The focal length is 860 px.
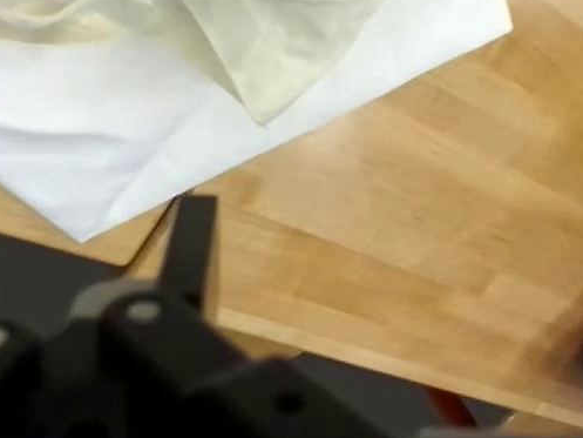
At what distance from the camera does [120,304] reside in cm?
12.0

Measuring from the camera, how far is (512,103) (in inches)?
22.42

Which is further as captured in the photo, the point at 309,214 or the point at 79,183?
the point at 309,214

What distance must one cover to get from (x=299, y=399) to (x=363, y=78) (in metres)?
0.43

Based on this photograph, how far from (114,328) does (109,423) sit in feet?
0.04

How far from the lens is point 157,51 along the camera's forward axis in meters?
0.44

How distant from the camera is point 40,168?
0.46m

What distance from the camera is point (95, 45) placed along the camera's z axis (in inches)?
16.46

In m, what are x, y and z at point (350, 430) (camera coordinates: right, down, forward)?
(0.006, 0.022, 0.091)

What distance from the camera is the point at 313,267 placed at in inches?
23.99

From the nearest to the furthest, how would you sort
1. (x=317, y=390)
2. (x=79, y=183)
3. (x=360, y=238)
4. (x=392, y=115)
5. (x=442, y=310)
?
(x=317, y=390), (x=79, y=183), (x=392, y=115), (x=360, y=238), (x=442, y=310)

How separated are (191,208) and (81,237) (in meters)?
0.38

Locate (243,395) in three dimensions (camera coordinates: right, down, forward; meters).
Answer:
(-0.005, 0.019, 0.096)

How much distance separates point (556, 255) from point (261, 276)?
24.7 centimetres

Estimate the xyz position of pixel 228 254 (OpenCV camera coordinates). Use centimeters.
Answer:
(-4.2, 2.3, 57.6)

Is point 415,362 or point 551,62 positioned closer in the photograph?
point 551,62

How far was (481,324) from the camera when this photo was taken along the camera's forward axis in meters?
0.71

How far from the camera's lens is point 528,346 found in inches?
29.63

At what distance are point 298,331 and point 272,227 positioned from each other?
0.11 m

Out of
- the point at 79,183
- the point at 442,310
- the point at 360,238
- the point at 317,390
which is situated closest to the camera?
the point at 317,390

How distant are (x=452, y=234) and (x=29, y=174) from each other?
12.34 inches

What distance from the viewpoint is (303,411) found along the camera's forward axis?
3.69 inches

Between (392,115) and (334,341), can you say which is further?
(334,341)
